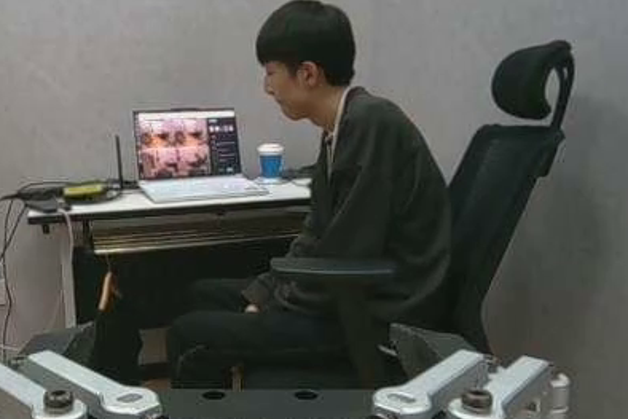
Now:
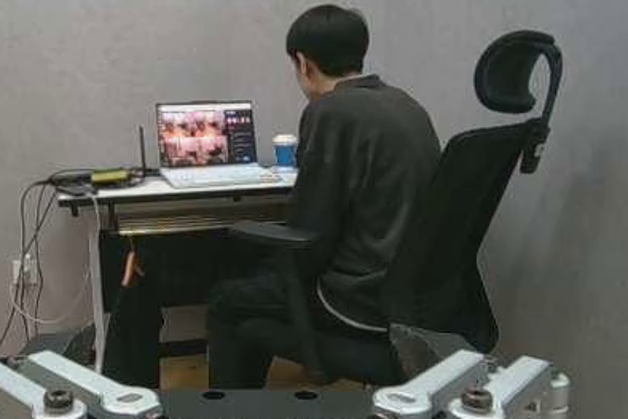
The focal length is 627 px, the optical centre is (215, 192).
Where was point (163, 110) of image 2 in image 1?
[141, 118]
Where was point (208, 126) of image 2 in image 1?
[188, 136]
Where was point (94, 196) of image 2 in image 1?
[67, 212]
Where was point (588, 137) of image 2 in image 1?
[602, 148]
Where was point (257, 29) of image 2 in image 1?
[240, 32]
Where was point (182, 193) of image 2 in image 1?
[163, 208]
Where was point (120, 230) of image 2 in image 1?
[95, 248]
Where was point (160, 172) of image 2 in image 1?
[138, 185]
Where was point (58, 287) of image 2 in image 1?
[28, 308]
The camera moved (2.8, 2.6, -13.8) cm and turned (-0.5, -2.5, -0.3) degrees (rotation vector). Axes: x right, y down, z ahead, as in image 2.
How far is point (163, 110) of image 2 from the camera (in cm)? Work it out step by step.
Same point in image 1: (141, 118)
Lens distortion: small
Without the rotation = (141, 118) rotated by (0.5, 2.5, 0.3) degrees = (169, 112)
Disparity in x = 169 - 163 = 6 px, too small to triangulate
Depth ~ 214.4 cm
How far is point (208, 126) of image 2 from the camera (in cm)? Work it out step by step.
Same point in image 1: (188, 136)
Lens distortion: small
Without the rotation = (188, 136) rotated by (0.5, 2.5, 0.3) degrees = (216, 130)
Disparity in x = 216 - 208 = 8 px, too small to triangulate
Depth ~ 218.8 cm
